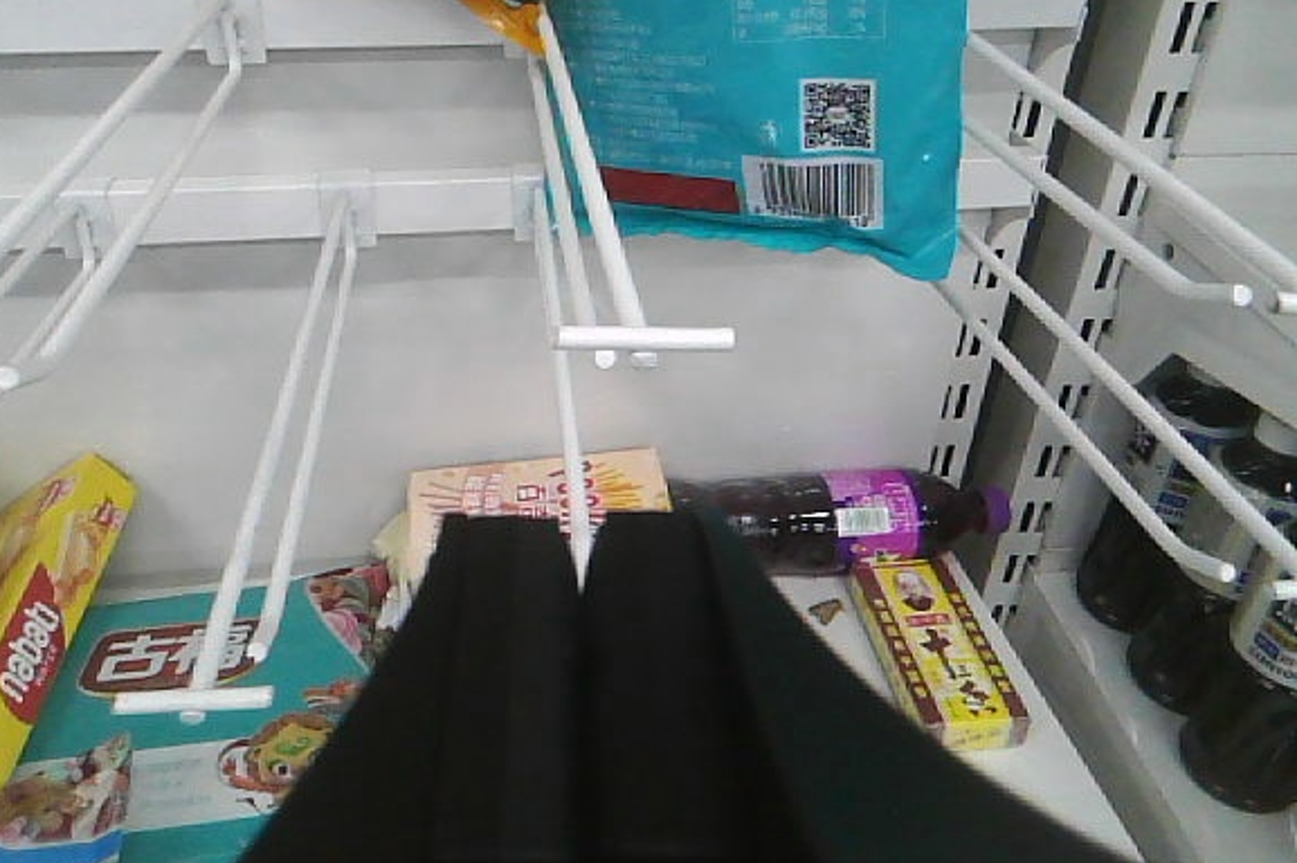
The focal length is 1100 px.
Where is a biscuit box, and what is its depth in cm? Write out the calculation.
Position in the image: (949, 682)
Endpoints: (886, 563), (984, 748)
Apparent size = √((984 − 886)² + (748 − 563)²) = 209 px
Actual size ≈ 11.8 cm
Depth = focal length × actual size ÷ apparent size = 1100 × 11.8 ÷ 209 = 62.1 cm
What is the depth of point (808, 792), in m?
0.07
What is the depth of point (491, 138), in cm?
55.6
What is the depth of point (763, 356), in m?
0.66
